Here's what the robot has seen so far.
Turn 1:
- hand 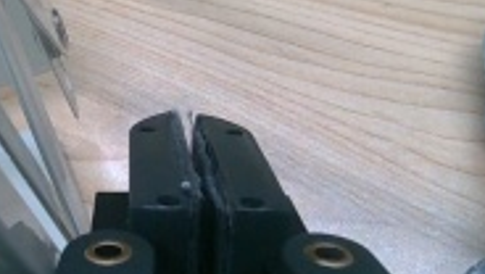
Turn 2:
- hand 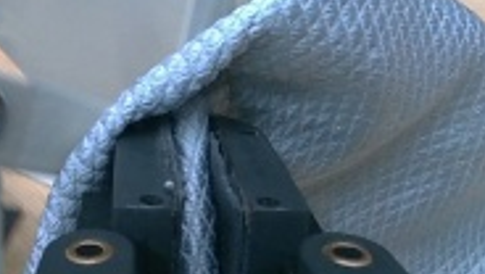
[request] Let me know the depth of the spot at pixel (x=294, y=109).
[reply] 4.3 inches
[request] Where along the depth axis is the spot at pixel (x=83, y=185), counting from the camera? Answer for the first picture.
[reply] 6.1 inches
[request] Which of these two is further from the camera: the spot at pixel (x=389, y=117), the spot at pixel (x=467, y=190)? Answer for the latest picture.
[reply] the spot at pixel (x=467, y=190)
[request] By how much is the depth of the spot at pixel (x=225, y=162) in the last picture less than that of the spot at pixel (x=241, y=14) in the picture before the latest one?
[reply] 3.9 inches
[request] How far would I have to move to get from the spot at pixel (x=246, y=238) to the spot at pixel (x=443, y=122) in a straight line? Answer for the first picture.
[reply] 4.0 inches
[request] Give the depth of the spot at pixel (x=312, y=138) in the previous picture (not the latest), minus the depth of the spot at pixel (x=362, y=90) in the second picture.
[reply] 2.2 inches
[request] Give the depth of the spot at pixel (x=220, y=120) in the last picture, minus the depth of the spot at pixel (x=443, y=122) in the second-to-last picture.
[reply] -2.3 inches
